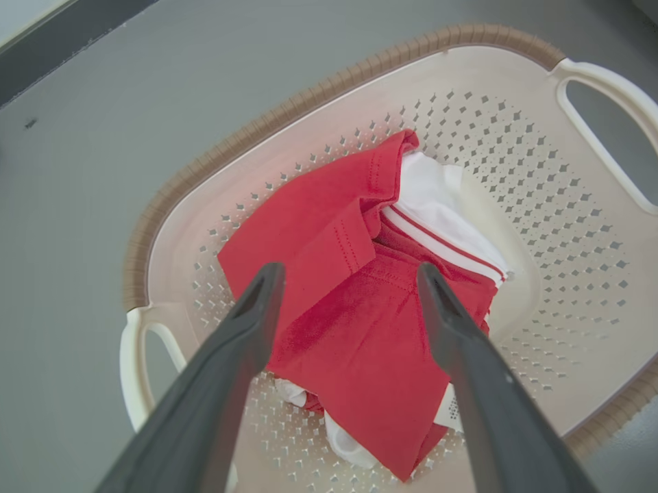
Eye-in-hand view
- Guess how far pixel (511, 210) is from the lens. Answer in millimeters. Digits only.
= 285
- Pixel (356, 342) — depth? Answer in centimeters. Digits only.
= 20.8
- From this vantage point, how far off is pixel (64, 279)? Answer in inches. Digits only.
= 13.1
